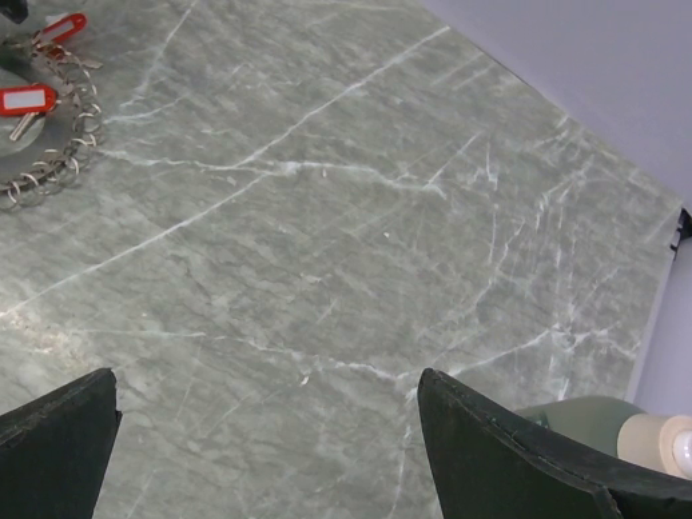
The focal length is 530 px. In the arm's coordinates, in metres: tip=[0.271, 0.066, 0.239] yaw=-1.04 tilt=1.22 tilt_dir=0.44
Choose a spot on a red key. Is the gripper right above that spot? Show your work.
Red key: pixel (36, 99)
Where the gripper would land: (195, 451)
Error right in the picture ≈ -0.139 m
Error up in the picture ≈ 0.259 m
Picture right, in the arm's axes = (cos(yaw), sin(yaw)) = (cos(-1.04), sin(-1.04)) = (0.506, -0.862)
Picture up, in the arm's axes = (-sin(yaw), cos(yaw)) = (0.862, 0.506)
Move = error right × picture right + error up × picture up = -0.139 × (0.506, -0.862) + 0.259 × (0.862, 0.506) = (0.153, 0.251) m
New position = tip + move = (0.271, 0.066) + (0.153, 0.251) = (0.424, 0.317) m
Distance to move = √(0.153² + 0.251²) = 0.294 m
Lined up (within 0.02 m)? 0.294 ≥ 0.02, so no
